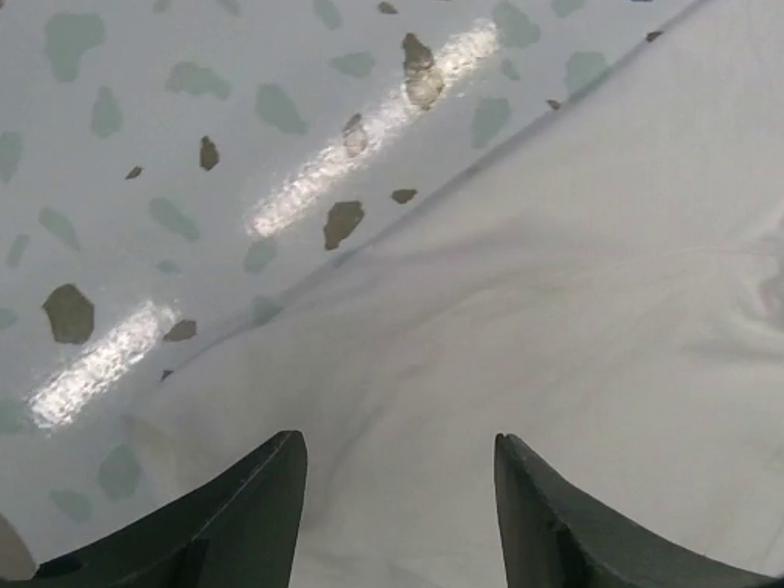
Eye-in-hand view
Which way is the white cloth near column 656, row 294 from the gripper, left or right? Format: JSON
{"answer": "right"}
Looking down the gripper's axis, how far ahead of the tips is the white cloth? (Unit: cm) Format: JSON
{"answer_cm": 9.5}
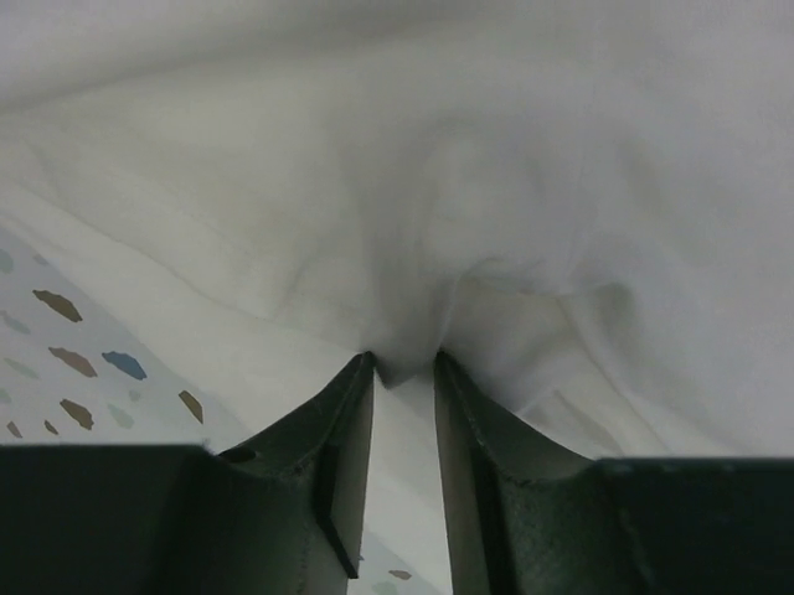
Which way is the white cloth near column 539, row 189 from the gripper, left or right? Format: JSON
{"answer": "right"}
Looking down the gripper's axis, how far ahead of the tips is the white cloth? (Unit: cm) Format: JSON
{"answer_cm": 0.6}
